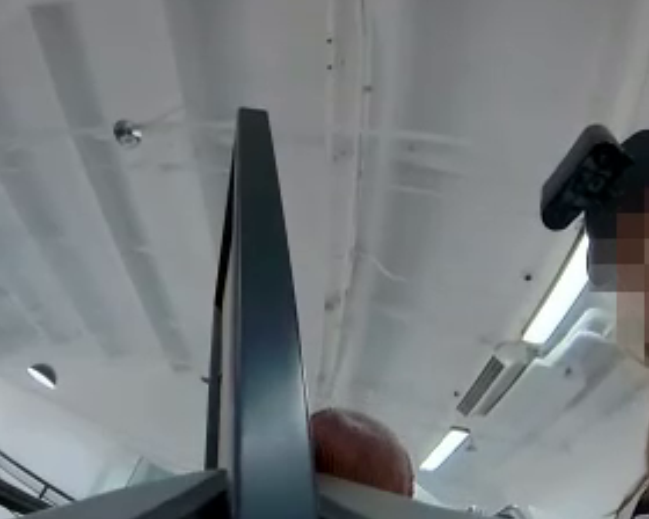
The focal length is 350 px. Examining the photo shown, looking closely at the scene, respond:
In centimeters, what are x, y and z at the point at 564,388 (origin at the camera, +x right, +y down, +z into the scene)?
(204.7, 100.9, 265.1)

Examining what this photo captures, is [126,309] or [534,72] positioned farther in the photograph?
[126,309]

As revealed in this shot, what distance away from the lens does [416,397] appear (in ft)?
13.617

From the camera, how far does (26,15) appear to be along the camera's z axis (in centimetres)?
207.3

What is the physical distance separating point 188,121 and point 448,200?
2071mm

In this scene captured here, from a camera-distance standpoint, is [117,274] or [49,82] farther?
[117,274]

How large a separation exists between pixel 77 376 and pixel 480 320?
615.3 cm

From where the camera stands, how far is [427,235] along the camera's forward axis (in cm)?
282.5

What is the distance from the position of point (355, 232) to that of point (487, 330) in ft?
5.252

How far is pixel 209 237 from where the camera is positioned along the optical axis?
3.369 m

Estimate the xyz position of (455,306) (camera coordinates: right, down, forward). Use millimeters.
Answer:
(1200, 415, 3184)

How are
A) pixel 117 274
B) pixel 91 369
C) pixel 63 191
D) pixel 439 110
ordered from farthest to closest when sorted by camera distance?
pixel 91 369
pixel 117 274
pixel 63 191
pixel 439 110

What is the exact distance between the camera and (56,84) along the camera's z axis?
251.8 cm

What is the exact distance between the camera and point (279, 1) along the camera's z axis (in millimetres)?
1982

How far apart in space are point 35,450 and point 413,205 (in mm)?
6583

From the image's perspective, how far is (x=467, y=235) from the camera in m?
2.738

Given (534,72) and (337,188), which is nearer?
(534,72)

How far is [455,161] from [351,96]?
832 mm

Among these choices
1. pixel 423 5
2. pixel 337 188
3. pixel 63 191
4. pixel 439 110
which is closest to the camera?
pixel 423 5

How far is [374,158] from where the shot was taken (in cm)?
254.3

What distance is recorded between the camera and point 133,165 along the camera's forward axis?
9.776 feet

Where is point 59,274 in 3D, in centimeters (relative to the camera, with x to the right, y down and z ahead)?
(-371.0, 14.7, 404.2)

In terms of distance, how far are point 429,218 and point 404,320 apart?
45.51 inches
